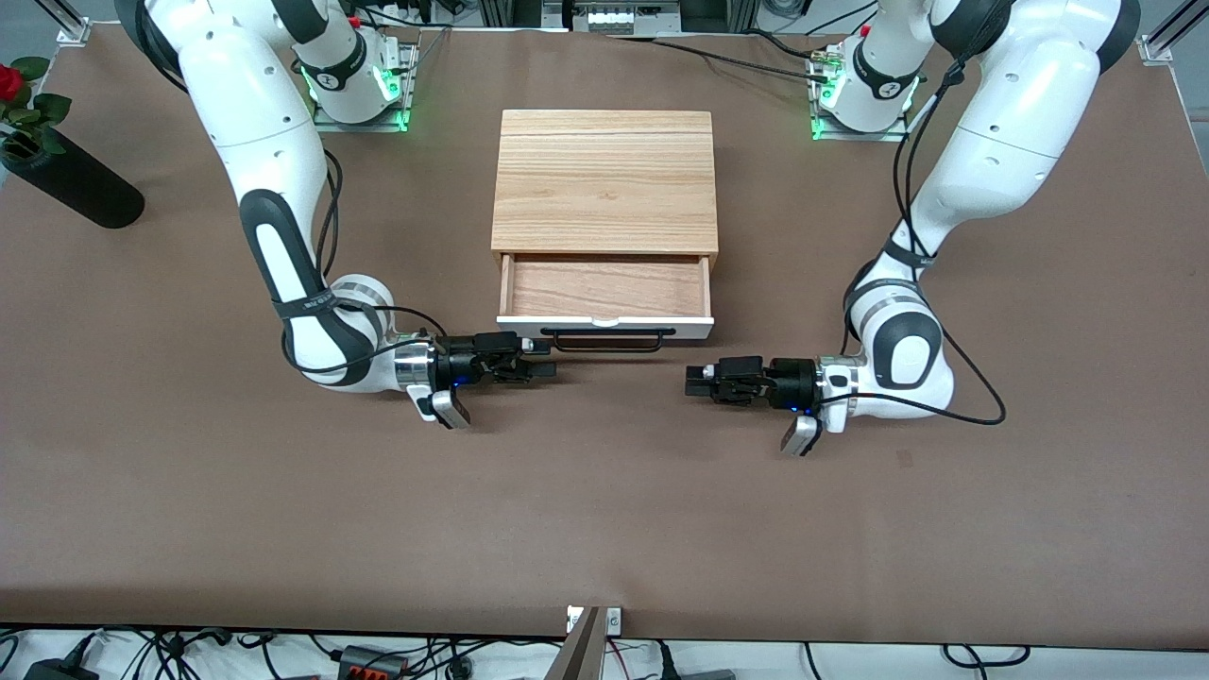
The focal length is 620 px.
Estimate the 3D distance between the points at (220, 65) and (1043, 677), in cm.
137.7
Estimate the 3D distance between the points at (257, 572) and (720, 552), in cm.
74.7
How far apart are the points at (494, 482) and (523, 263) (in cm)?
37.0
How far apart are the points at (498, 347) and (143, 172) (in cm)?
92.9
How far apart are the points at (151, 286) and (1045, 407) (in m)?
1.637
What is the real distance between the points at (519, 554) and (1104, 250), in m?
1.222
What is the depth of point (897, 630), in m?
0.963
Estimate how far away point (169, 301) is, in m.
1.146
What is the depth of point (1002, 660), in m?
0.953
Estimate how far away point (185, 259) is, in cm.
117.6
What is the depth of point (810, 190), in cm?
121.8
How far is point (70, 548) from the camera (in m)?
1.002
